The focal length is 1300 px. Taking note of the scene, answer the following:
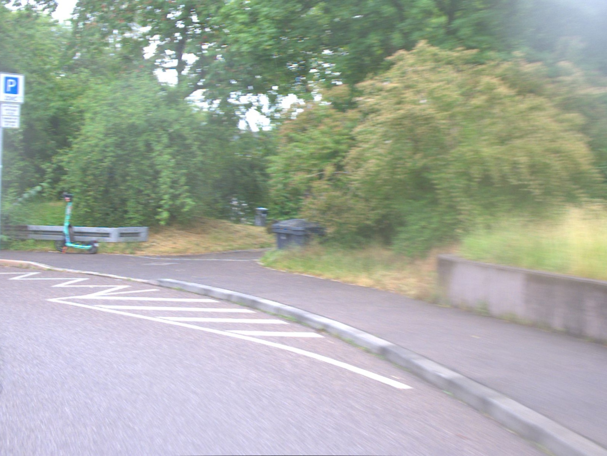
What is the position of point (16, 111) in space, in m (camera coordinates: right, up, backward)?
(-5.83, 2.34, -26.28)

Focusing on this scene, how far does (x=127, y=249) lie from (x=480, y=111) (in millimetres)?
8877

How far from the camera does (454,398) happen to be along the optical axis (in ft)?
31.0

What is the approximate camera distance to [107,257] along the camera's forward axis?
2541cm

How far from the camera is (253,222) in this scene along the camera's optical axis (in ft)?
119

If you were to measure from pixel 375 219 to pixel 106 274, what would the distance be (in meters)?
5.22

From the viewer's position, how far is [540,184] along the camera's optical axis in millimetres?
17969

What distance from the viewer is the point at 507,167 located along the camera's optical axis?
17875 mm

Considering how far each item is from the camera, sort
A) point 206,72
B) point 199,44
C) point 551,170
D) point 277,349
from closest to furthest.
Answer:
point 277,349 < point 551,170 < point 199,44 < point 206,72

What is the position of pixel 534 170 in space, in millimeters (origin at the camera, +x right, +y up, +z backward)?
(3144, 775, -17727)

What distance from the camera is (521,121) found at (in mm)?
18017

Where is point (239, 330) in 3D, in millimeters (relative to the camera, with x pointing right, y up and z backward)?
(-713, -1140, -14596)

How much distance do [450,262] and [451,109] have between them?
3417 mm

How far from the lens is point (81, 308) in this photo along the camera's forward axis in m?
17.4

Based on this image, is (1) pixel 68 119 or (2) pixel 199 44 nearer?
(2) pixel 199 44

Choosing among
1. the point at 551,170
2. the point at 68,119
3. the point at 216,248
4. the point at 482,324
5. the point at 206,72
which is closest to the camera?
the point at 482,324

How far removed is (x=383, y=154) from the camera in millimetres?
18947

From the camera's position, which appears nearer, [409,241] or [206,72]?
[409,241]

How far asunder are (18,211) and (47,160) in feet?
9.95

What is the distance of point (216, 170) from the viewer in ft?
97.4

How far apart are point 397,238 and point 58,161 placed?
1438 centimetres

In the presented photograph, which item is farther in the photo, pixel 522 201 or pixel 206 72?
pixel 206 72

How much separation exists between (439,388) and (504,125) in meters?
8.71
